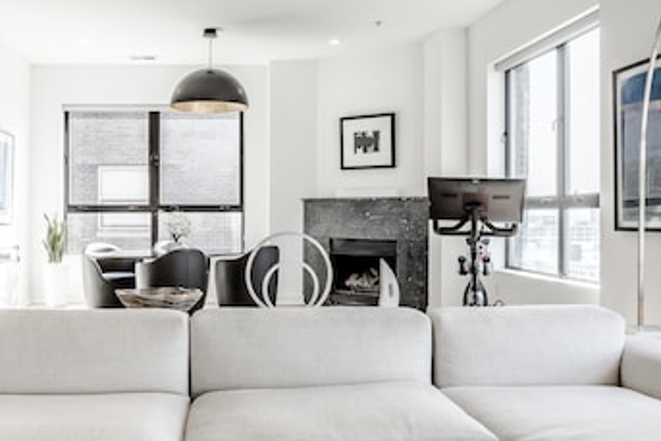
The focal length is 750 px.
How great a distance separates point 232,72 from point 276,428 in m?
6.69

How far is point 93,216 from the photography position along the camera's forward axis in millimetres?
8134

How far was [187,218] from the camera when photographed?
8255 millimetres

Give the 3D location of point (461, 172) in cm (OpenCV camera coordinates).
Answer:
(119, -44, 701)

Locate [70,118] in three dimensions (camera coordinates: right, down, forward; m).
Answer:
(-2.92, -1.15, 8.17)

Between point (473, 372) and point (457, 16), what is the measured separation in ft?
14.5

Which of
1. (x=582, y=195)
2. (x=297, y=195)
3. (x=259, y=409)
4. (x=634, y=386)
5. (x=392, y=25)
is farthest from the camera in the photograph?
(x=297, y=195)

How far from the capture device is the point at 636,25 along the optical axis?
394cm

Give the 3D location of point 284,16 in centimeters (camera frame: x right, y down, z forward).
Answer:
(-40, -172, 629)

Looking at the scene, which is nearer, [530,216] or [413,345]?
[413,345]

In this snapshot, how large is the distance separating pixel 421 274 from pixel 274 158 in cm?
204

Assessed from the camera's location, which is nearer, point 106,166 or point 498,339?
point 498,339

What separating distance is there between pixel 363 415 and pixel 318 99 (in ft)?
20.3

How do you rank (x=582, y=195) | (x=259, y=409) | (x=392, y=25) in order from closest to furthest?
(x=259, y=409) < (x=582, y=195) < (x=392, y=25)

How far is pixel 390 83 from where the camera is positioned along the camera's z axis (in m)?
7.67

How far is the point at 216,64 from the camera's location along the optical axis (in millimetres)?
8242

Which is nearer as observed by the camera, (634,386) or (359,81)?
(634,386)

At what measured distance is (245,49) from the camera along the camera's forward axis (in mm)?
7511

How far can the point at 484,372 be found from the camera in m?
2.76

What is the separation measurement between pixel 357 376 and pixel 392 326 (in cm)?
22

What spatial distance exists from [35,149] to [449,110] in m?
4.46

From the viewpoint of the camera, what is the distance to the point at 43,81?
8.06 metres

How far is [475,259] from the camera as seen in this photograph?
12.0 ft
